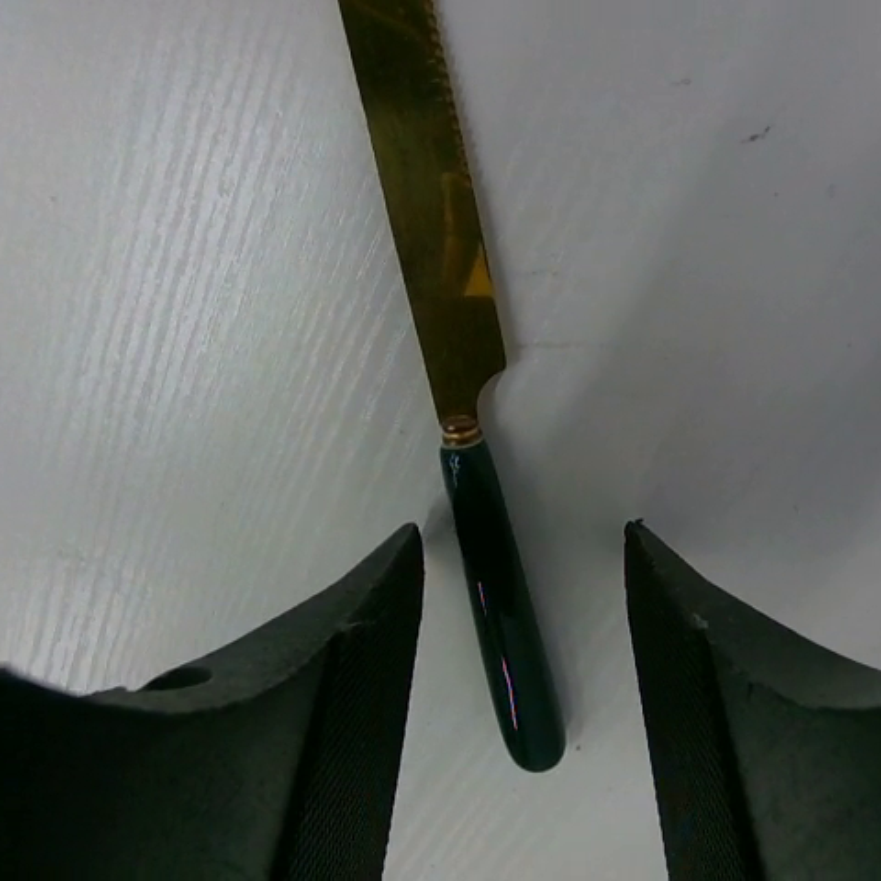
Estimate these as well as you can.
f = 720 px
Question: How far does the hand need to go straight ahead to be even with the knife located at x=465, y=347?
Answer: About 2.3 centimetres, forward only.

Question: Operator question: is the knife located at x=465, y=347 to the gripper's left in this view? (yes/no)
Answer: Yes

